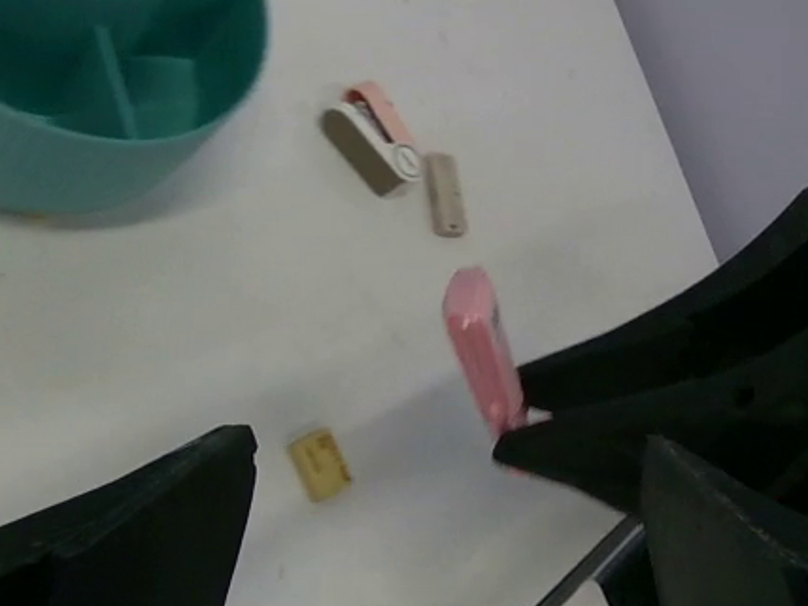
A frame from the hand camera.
how much further does the gripper need to advance to be level with the pink eraser located at (469, 304)
Answer:
61mm
If the gripper were to line up with the organiser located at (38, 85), would it shift left or right?
Answer:
left
What lateral correction lines the TCP up with the pink eraser located at (469, 304)?
Answer:
right: 5mm
